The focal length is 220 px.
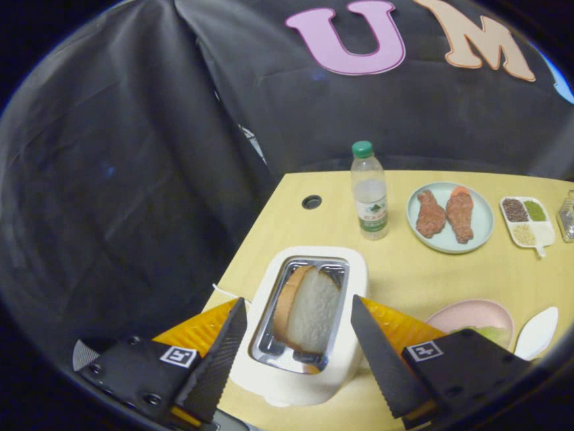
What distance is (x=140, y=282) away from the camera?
50.2cm

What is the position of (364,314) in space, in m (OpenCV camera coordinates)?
(0.048, 0.072, 0.117)

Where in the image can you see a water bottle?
(369, 191)

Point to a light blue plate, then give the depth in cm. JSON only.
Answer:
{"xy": [482, 217], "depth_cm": 33.3}

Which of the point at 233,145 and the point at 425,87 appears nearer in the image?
the point at 425,87

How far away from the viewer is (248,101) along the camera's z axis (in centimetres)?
62.3

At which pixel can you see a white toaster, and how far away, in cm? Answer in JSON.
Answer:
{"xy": [329, 372], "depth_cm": 13.6}

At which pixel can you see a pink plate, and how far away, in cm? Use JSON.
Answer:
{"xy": [469, 315], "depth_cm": 21.4}

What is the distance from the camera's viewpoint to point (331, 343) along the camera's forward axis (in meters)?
0.160

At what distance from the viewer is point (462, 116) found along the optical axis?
0.410m

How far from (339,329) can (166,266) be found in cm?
58.1

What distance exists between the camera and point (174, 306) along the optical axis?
0.581 meters

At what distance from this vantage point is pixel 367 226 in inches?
15.66

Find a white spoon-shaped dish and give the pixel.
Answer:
[538, 333]

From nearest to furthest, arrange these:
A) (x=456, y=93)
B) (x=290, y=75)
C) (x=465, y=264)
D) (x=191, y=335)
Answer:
(x=191, y=335) < (x=465, y=264) < (x=456, y=93) < (x=290, y=75)

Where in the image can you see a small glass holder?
[571,216]

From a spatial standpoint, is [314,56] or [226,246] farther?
[226,246]

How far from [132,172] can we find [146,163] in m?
0.051

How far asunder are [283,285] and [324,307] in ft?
0.233

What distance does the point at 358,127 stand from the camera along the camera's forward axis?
608 millimetres

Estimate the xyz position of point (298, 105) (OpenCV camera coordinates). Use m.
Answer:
(0.031, -0.410, 0.619)

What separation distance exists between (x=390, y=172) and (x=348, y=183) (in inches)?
5.55

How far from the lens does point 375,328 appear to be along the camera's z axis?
0.307ft
